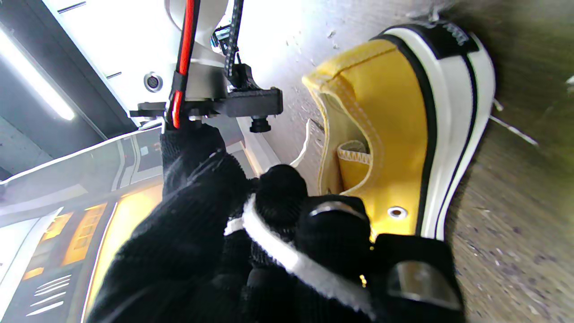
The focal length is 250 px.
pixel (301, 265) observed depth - 6.8 cm
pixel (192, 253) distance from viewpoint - 6.6 cm
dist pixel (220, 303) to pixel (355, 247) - 3.7 cm
